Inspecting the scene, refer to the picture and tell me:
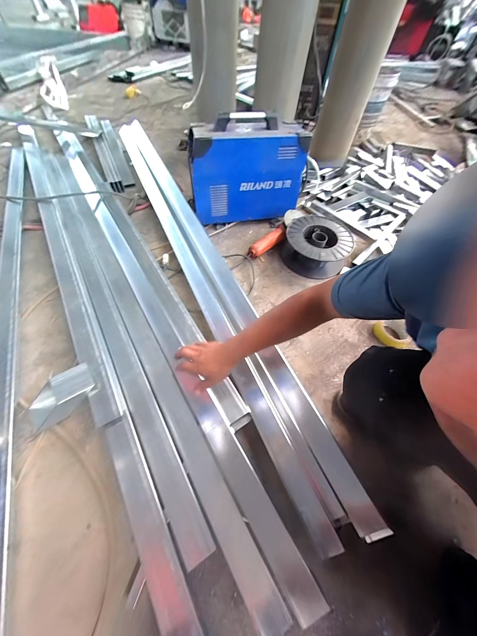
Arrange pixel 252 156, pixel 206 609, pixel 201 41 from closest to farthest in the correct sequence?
pixel 206 609, pixel 252 156, pixel 201 41

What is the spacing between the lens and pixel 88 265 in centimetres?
85.5

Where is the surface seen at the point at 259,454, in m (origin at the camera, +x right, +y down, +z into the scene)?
(0.052, 0.340, 0.563)

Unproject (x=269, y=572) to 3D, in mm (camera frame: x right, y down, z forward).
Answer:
(59, 485, 432)

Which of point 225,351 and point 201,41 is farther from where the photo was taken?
point 201,41

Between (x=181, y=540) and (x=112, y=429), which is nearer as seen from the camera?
(x=181, y=540)

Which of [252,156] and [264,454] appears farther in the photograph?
[252,156]

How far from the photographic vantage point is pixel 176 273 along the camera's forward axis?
2.895ft

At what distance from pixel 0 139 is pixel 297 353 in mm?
2565

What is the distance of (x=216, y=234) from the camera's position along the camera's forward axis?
1.036 m

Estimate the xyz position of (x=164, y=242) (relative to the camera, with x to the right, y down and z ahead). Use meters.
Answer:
(-0.318, -0.325, 0.971)

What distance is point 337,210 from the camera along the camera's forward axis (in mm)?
1152

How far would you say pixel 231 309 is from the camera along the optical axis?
721 mm

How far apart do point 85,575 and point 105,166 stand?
5.806 ft

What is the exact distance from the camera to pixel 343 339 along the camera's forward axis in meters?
0.769

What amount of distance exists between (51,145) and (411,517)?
2.603m

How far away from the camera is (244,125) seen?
2.909 feet

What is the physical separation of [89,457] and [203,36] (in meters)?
1.749

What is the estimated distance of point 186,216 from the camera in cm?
94.5

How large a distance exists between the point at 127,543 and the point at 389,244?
4.431 feet

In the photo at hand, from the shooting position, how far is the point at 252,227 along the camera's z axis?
3.532ft

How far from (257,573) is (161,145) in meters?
2.102

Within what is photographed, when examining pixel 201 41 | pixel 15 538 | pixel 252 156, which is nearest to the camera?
pixel 15 538
